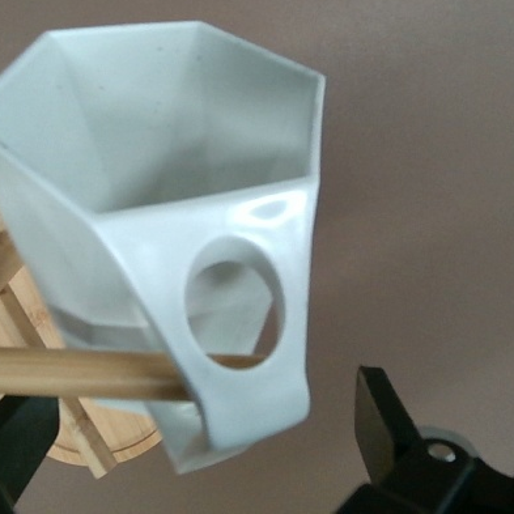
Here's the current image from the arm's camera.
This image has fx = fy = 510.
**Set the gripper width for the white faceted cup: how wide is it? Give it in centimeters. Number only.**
7.9

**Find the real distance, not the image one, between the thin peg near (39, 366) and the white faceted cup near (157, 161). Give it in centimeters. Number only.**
9.9

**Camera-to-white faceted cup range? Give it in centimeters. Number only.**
19.5

